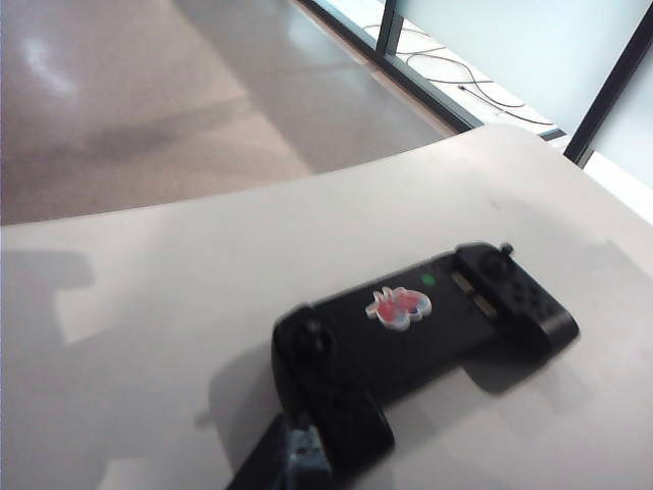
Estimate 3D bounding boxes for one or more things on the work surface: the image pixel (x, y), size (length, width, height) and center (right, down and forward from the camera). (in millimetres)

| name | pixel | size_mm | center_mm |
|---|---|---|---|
| black game controller | [337, 360] | [211, 107, 41] | [67, 69, 331] |

